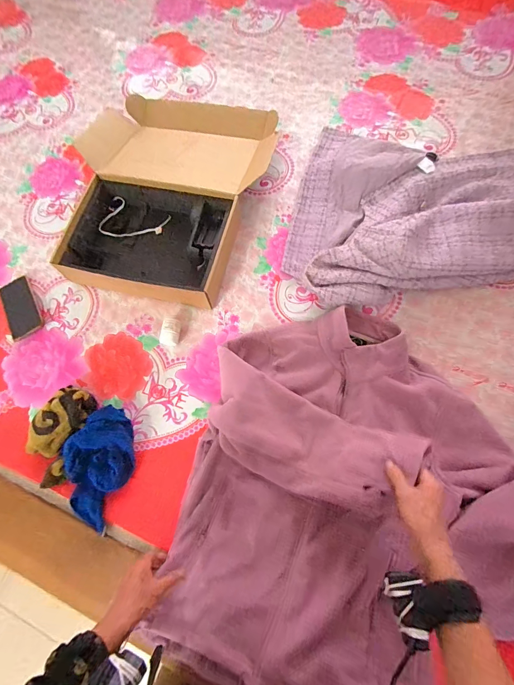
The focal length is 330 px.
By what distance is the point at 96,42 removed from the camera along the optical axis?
3.363 feet

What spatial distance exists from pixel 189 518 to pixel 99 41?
134.0 cm

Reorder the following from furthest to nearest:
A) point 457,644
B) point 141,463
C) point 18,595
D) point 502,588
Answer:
point 18,595
point 141,463
point 502,588
point 457,644

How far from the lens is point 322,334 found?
2.206ft

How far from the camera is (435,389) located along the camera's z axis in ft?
1.98

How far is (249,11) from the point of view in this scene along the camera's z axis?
3.444 feet

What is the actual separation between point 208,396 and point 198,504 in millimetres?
198

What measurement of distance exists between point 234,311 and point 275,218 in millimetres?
257

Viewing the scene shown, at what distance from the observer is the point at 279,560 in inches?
21.81

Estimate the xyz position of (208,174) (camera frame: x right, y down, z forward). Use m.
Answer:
(-0.125, -0.432, 0.871)

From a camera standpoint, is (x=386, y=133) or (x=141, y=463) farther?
(x=386, y=133)

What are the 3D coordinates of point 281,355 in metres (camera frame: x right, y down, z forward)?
(0.050, 0.027, 0.674)

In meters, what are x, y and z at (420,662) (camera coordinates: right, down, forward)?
(0.242, 0.474, 0.481)

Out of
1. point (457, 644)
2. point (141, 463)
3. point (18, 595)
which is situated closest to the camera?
point (457, 644)

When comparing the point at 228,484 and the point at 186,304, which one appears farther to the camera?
the point at 186,304

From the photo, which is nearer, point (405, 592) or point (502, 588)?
point (405, 592)

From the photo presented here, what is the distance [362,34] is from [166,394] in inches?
45.02

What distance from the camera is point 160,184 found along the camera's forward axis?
2.707 feet

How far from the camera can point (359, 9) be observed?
1.00 meters

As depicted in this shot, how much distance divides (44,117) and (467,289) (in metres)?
1.17

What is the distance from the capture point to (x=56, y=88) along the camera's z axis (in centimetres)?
96.6

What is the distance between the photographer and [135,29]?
3.398 feet

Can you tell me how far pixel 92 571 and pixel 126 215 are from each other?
775mm
